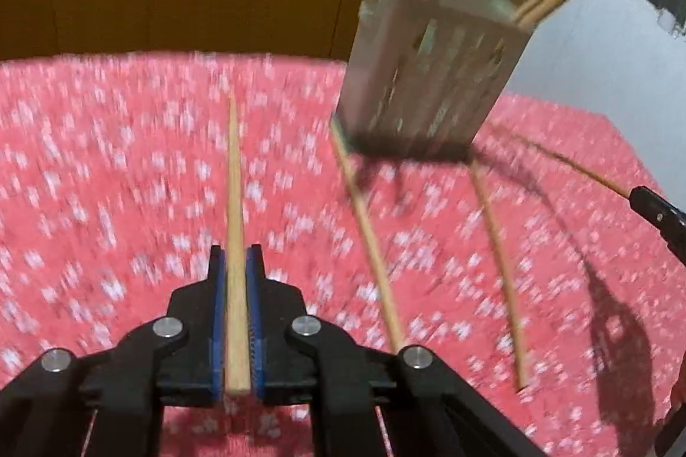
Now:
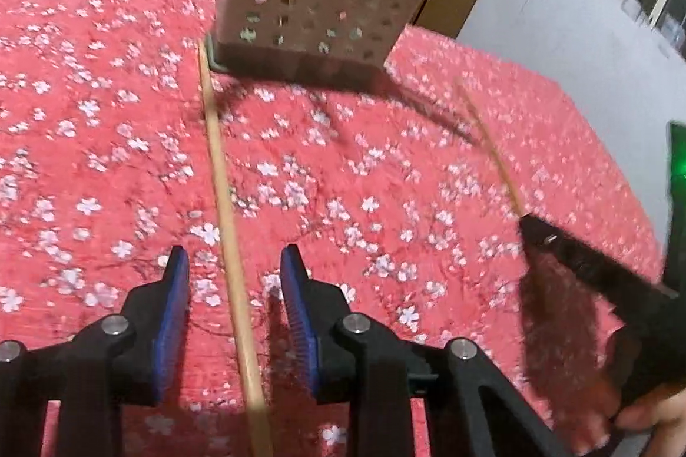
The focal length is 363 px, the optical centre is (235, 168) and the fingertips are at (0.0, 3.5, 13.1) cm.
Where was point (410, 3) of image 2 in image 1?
[497, 88]
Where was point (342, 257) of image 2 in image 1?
[457, 304]
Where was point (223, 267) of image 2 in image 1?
[383, 319]
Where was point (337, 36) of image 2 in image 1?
[443, 120]
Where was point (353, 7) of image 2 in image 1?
[456, 97]
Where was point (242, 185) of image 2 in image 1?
[387, 255]
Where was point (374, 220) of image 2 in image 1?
[478, 272]
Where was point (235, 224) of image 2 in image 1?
[391, 287]
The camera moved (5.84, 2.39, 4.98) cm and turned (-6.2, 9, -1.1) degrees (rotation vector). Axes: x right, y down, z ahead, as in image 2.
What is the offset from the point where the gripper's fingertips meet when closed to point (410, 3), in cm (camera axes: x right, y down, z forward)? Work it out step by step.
Match in image 1: (497, 88)
Lens distortion: too large to triangulate
Estimated depth ≈ 20.5 cm
Right of the camera ≈ 11.7 cm
Down from the camera ≈ -11.0 cm
From the fingertips = (right, down, depth) − fingertips = (11.7, -11.0, 20.5) − (0.0, 3.5, 13.1) = (11.7, -14.5, 7.4) cm
Between the fingers? no
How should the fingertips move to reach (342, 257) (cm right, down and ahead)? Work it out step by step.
Match in image 1: (457, 304)
Lens distortion: too large to triangulate
Estimated depth ≈ 16.7 cm
Right of the camera ≈ 5.2 cm
Down from the camera ≈ 4.3 cm
From the fingertips = (right, down, depth) − fingertips = (5.2, 4.3, 16.7) − (0.0, 3.5, 13.1) = (5.2, 0.8, 3.6) cm
Between the fingers? no
